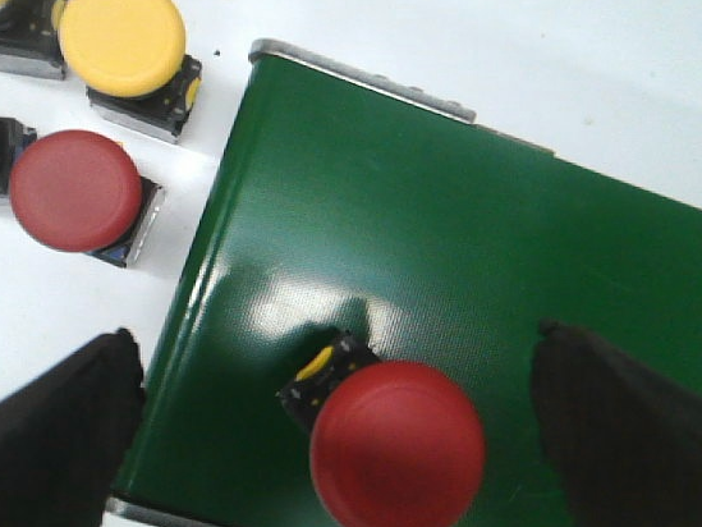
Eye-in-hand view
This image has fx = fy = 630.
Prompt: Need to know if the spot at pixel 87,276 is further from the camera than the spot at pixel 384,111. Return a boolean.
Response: True

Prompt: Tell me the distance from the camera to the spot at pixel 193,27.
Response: 10.8in.

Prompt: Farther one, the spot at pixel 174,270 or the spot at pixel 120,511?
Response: The spot at pixel 174,270.

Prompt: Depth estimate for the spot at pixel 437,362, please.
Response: 8.6in.

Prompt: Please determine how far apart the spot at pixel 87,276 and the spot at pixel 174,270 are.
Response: 1.4in.

